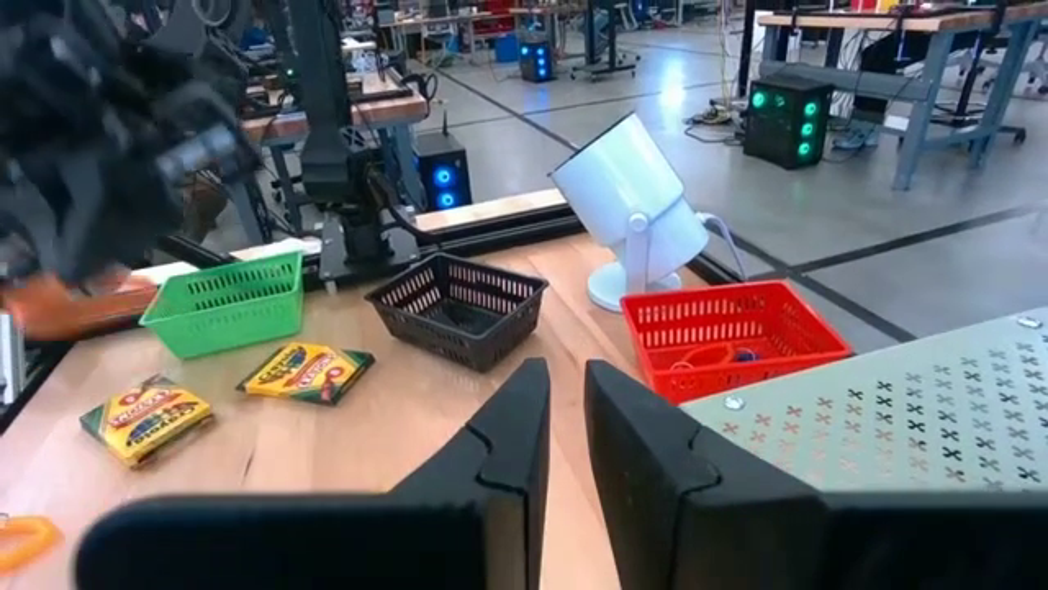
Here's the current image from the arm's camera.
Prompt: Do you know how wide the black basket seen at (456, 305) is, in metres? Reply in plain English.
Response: Somewhere near 0.165 metres.

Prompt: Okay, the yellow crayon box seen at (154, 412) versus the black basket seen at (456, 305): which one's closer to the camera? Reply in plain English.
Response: The yellow crayon box is in front.

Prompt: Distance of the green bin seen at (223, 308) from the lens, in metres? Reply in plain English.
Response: That's 0.540 metres.

